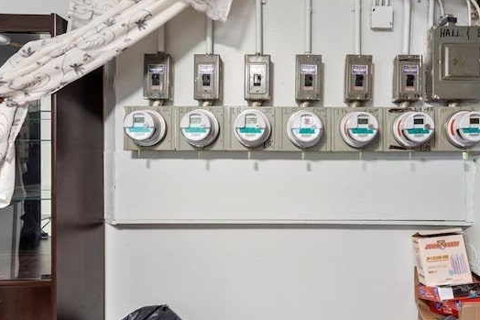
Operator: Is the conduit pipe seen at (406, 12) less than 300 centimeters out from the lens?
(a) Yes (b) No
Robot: a
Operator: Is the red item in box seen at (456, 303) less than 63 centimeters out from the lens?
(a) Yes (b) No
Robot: b
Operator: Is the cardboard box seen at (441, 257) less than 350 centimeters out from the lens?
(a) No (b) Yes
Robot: b
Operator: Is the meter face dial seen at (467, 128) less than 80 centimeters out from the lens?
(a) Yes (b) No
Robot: b
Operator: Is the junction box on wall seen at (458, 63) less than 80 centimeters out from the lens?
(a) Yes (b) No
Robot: b
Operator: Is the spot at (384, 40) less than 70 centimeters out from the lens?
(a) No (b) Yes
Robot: a
